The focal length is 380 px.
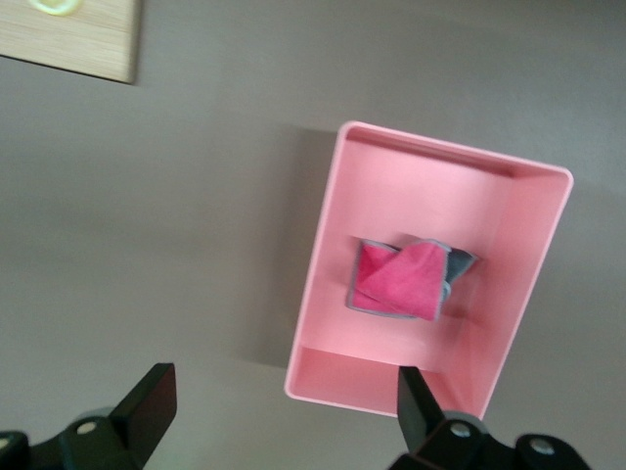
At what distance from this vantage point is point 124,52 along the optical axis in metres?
0.432

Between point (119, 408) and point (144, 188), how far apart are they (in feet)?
1.367

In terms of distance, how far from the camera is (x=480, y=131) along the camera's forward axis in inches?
18.10

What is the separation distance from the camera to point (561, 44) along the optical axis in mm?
434

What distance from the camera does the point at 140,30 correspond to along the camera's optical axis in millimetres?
436

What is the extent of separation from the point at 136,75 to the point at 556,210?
493mm

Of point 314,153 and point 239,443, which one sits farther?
point 239,443

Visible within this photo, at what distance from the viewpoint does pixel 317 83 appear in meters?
0.449

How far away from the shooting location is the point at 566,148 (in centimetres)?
46.3

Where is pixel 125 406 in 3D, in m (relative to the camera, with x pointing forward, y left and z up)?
(0.116, 0.059, -0.053)

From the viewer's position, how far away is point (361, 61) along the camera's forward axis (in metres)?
0.442

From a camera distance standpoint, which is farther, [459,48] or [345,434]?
[345,434]

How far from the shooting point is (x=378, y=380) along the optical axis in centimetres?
50.3

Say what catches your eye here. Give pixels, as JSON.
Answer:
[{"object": "bin", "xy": [329, 246]}]

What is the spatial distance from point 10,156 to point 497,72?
23.93 inches

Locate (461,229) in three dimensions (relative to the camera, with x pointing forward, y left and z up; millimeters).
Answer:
(492, -190, 9)

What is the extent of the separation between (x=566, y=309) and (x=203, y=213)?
509 millimetres

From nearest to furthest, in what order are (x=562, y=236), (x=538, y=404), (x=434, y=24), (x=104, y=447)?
(x=104, y=447)
(x=434, y=24)
(x=562, y=236)
(x=538, y=404)
